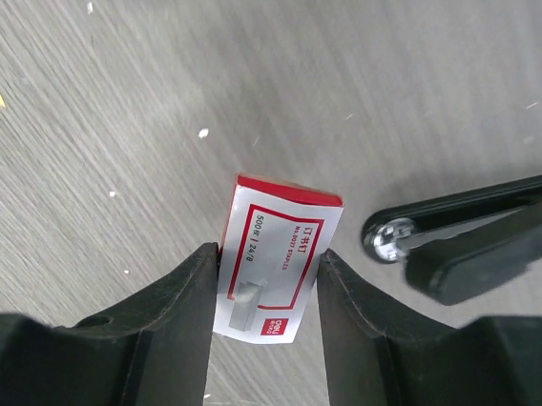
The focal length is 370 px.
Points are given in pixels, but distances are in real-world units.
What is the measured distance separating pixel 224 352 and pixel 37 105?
188mm

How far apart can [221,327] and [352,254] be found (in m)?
0.124

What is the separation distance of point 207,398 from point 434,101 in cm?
25.1

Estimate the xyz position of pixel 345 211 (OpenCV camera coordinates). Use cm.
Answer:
(4.7, 0.5, 23.6)

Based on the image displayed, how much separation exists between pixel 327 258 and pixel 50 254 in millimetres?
175

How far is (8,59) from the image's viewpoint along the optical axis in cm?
18.5

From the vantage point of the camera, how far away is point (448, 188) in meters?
0.241

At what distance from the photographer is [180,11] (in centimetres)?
18.9

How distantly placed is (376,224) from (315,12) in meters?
0.127

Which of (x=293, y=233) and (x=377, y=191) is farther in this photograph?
(x=377, y=191)

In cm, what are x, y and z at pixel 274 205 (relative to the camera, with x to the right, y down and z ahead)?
(0.1, 0.1, 12.5)

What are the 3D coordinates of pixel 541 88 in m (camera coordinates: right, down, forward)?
(0.168, -0.071, 0.229)

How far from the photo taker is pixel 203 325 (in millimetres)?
117

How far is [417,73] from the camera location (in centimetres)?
21.5

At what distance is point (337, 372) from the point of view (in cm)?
10.1

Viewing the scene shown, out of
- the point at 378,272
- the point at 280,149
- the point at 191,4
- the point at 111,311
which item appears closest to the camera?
the point at 111,311

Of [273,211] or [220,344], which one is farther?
[220,344]

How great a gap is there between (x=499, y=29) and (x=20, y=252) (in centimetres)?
30.6

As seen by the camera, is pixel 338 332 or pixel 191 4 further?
pixel 191 4

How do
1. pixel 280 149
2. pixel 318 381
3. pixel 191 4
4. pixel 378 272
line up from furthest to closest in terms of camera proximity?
1. pixel 318 381
2. pixel 378 272
3. pixel 280 149
4. pixel 191 4

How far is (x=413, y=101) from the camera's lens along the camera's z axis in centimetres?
22.0

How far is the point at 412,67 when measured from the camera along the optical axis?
8.42 inches

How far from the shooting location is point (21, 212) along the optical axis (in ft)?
0.683
